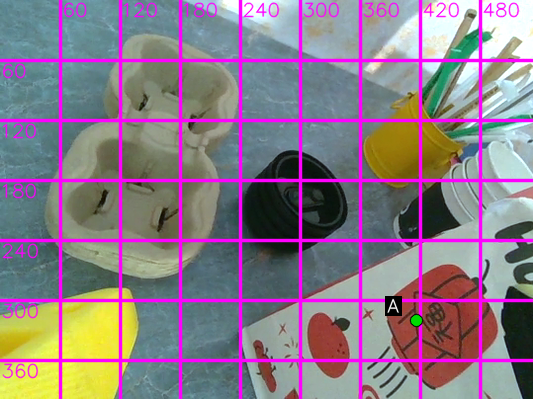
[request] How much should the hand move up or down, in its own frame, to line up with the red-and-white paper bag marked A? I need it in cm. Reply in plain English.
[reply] A correction of 8.2 centimetres down.
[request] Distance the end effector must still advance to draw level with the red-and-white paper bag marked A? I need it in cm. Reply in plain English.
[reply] About 7.0 centimetres along the axis.
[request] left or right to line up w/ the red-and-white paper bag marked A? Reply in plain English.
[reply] Should be right.
